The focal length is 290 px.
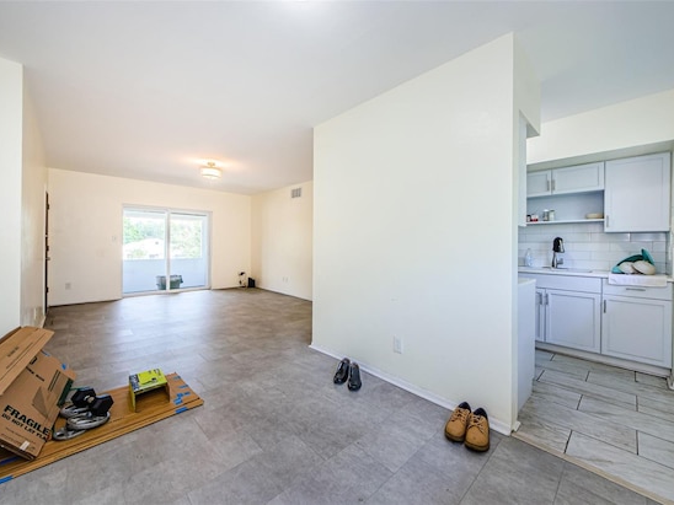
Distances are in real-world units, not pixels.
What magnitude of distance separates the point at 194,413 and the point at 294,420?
0.70 meters

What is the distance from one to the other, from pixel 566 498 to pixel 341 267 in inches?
87.0

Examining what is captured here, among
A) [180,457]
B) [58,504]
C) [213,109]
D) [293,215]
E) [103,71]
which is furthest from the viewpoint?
[293,215]

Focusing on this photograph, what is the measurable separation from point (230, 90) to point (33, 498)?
288cm

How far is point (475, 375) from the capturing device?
2.02 meters

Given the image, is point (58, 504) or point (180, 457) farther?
point (180, 457)

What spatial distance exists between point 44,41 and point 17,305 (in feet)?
6.23

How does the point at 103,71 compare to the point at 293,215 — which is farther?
the point at 293,215

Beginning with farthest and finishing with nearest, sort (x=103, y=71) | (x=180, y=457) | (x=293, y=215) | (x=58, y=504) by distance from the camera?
(x=293, y=215)
(x=103, y=71)
(x=180, y=457)
(x=58, y=504)

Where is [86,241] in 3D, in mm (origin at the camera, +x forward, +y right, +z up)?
(5864, -4924, 219)

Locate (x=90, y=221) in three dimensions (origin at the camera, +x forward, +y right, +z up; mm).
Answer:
(5894, -4878, 610)

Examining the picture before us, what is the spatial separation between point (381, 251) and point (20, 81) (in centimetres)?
310

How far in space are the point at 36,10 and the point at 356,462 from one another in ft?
10.5

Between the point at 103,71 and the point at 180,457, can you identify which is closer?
the point at 180,457

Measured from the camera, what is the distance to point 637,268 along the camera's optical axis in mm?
2849

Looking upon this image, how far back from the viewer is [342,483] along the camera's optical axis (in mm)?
1464

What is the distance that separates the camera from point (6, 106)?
2.22 meters

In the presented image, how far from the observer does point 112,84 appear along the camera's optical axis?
8.34ft

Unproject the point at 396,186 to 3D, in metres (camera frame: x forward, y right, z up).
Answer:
(2.47, 0.51, 0.56)

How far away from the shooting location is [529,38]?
6.20 ft

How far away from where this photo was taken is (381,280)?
2.62 metres

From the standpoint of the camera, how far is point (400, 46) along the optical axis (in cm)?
199

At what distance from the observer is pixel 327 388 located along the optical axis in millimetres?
2412
